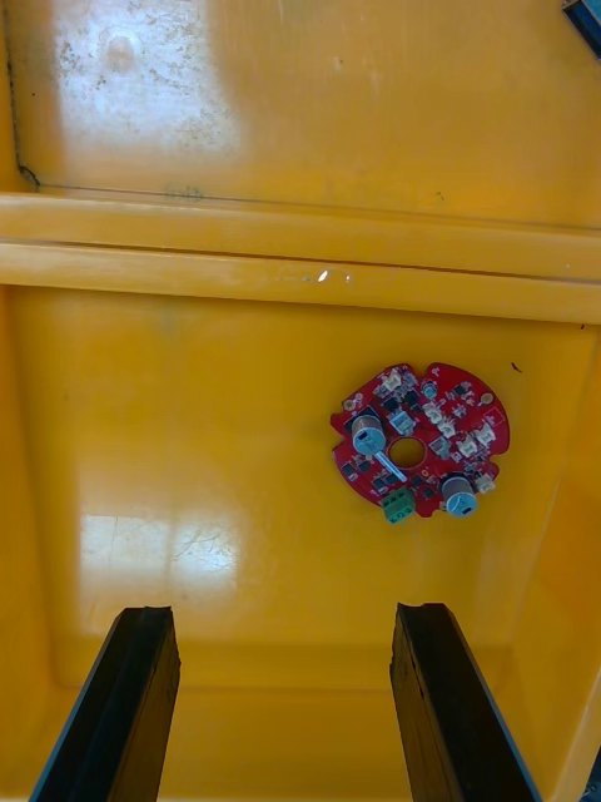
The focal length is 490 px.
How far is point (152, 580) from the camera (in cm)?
29.8
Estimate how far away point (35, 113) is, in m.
0.213
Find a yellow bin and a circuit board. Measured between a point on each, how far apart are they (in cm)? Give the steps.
Yellow bin: at (190, 255), depth ≈ 17.3 cm
Circuit board: at (456, 421), depth ≈ 25.3 cm
Gap across the image ≈ 13.6 cm
Depth gap = 25.3 - 17.3 = 8.0 cm
Total distance = sqrt(gap across the image^2 + depth gap^2) = sqrt(13.6^2 + 8.0^2) = 15.8 cm
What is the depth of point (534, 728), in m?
0.299
